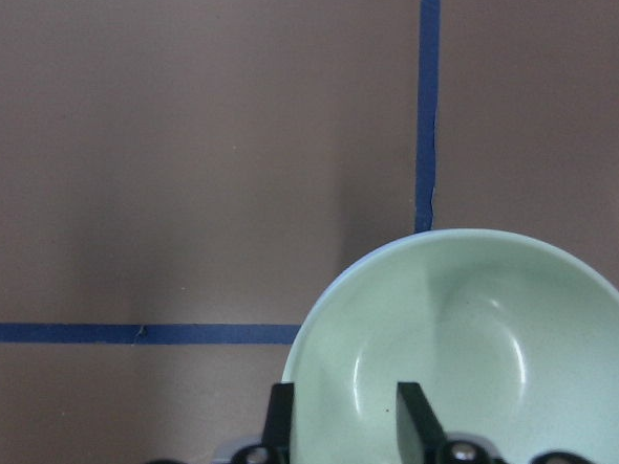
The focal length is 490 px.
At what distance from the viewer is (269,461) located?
0.11 metres

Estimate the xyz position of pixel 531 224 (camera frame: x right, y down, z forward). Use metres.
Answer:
(0.111, -0.004, 0.245)

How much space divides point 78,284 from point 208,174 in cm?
8.5

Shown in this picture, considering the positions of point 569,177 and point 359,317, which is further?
point 569,177

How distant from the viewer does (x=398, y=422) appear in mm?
155

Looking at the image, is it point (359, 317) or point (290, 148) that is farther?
point (290, 148)

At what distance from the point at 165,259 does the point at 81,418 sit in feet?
0.30

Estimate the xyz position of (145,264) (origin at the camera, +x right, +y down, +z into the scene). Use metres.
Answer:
(-0.082, 0.016, 0.244)

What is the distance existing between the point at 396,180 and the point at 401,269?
2.24 inches

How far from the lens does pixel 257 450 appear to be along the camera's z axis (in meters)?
0.12

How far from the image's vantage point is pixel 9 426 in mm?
245

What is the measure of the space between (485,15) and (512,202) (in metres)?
0.09

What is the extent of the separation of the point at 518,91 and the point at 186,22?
16.8 centimetres

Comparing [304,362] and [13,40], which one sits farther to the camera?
[13,40]

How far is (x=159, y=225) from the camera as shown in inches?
9.60

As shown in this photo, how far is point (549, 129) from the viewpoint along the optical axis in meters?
0.24

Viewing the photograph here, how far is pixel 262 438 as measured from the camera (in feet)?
0.41

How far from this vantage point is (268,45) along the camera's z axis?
9.54 inches

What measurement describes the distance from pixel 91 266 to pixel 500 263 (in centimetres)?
19.3

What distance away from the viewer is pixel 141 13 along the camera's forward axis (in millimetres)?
242

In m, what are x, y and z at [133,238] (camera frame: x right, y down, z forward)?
(-0.088, 0.003, 0.244)
